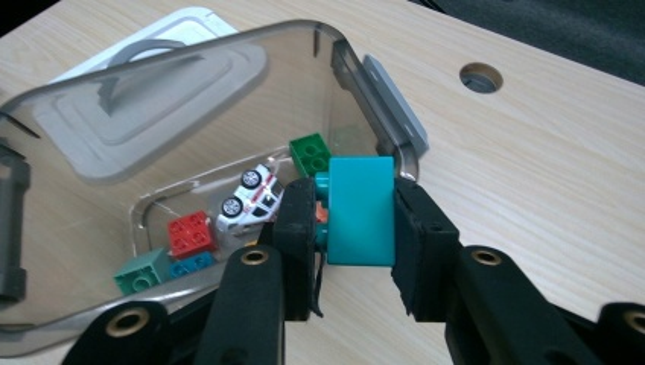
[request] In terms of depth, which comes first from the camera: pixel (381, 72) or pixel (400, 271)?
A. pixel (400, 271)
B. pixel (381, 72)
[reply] A
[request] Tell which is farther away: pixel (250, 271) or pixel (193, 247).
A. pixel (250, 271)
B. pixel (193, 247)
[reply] B
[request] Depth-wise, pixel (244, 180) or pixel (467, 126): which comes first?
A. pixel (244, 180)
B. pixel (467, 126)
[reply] A
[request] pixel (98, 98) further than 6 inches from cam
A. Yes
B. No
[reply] A
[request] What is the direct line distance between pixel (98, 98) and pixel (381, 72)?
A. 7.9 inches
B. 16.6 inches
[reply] A
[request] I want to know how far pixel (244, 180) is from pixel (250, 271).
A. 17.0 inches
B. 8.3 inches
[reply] B
